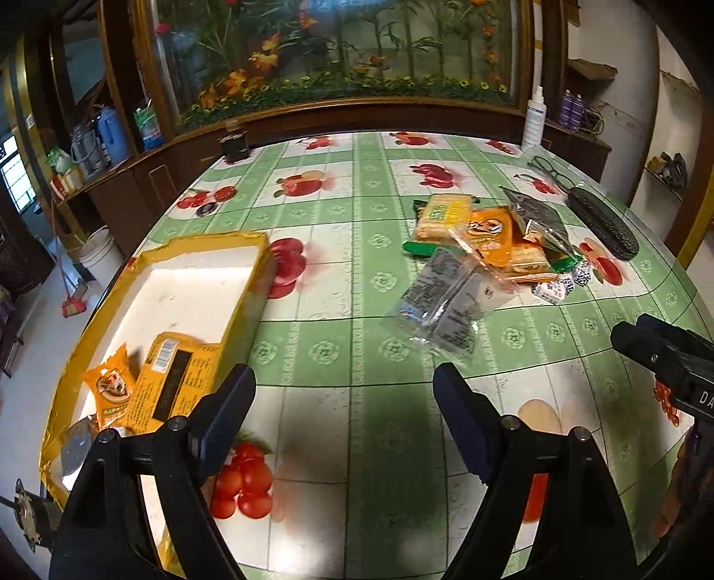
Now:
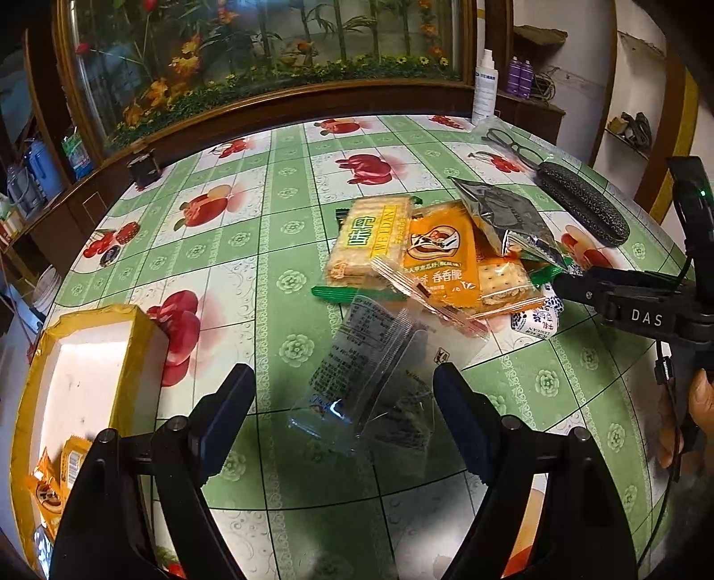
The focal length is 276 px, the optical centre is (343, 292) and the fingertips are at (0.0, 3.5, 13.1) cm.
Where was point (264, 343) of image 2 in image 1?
[360, 275]
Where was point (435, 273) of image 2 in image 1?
[483, 244]
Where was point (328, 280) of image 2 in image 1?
[415, 239]
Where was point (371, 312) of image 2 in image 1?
[448, 257]
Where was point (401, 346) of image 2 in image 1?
[465, 279]
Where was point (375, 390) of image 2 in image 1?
[447, 301]
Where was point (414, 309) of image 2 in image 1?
[473, 261]
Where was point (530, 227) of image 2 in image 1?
[550, 223]
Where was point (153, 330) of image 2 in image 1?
[270, 258]
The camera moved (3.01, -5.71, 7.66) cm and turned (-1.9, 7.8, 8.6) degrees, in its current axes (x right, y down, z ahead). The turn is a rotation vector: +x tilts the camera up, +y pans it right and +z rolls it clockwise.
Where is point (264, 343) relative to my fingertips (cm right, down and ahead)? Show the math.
In image 1: (360, 275)
Lens distortion: small
Without the rotation = (360, 275) rotated by (1.9, -7.8, -8.6) degrees = (319, 266)
Shift in y = 266 - 343 = -77 px
Pixels from centre = 266 - 292 = -26 px
Depth = (focal length · move down - pixels from centre · move ahead) / shift = (276 · (-5.71) - (-26) · 7.66) / (-77) = (-1575.96 - (-199.16)) / (-77) = -1376.8 / (-77) = 17.9 cm
Right of the camera ≈ -5.3 cm
Down from the camera ≈ 3.5 cm
Offset = (right, down, depth) - fingertips = (-5.3, 3.5, 17.9) - (0.0, 3.5, 13.1) = (-5.3, 0.0, 4.8) cm
Between the fingers? no
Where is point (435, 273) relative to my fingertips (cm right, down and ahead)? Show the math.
In image 1: (483, 244)
Lens distortion: too large to triangulate
Depth ≈ 16.1 cm
Right of the camera ≈ 5.6 cm
Down from the camera ≈ -1.1 cm
Offset = (right, down, depth) - fingertips = (5.6, -1.1, 16.1) - (0.0, 3.5, 13.1) = (5.6, -4.6, 3.0) cm
Between the fingers? no
